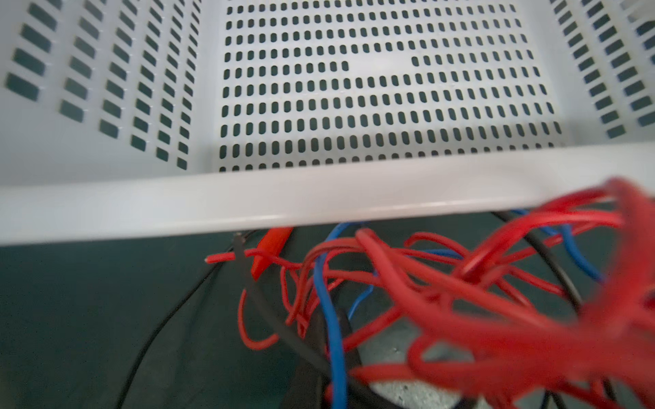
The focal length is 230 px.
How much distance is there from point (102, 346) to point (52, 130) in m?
0.12

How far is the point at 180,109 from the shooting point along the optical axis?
0.15 metres

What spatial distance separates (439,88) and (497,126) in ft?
0.17

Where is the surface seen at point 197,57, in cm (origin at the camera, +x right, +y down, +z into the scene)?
(-9.6, -9.9, 17.3)

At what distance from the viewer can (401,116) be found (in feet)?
0.57

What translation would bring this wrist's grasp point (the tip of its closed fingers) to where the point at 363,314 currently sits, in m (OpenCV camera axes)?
(0.025, 0.017, 0.047)

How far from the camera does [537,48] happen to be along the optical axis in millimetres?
190

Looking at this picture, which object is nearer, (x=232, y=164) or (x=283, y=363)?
(x=283, y=363)

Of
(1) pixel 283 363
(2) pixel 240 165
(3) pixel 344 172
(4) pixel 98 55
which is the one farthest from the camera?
(2) pixel 240 165

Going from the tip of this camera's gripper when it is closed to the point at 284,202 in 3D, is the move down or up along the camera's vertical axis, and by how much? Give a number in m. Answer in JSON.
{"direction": "up", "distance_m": 0.050}

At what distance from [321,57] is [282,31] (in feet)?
0.14

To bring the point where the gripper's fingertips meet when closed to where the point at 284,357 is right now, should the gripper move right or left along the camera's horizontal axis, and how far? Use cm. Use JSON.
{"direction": "left", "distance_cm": 2.2}

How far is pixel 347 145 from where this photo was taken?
16.6 centimetres

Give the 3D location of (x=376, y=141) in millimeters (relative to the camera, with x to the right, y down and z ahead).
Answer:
(39, -38, 169)

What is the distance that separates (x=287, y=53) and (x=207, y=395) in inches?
9.04

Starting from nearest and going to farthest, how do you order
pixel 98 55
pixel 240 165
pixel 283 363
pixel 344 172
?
1. pixel 344 172
2. pixel 98 55
3. pixel 283 363
4. pixel 240 165

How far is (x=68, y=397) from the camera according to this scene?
13.0cm

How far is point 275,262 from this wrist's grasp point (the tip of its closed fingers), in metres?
0.06

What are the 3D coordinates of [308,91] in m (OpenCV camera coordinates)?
(-0.011, -0.077, 0.178)

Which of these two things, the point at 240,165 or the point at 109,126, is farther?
the point at 240,165

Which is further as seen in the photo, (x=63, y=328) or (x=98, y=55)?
(x=63, y=328)

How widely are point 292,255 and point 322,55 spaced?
0.15 meters

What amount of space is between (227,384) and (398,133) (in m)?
0.19

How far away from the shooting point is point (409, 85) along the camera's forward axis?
0.18m

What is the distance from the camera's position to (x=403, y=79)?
18.4 centimetres

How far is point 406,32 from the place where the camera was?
0.648 ft

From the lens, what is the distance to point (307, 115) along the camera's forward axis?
0.564ft
